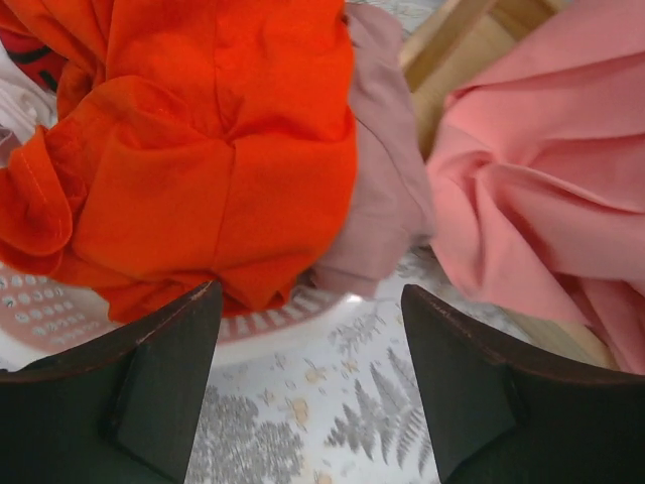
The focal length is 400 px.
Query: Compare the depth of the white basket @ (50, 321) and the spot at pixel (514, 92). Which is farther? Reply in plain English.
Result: The spot at pixel (514, 92) lies farther out.
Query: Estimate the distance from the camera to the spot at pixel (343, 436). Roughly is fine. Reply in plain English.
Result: Somewhere near 12 inches.
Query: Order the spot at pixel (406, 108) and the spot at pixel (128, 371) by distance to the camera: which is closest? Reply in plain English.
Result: The spot at pixel (128, 371).
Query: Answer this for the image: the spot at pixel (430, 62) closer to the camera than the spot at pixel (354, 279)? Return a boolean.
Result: False
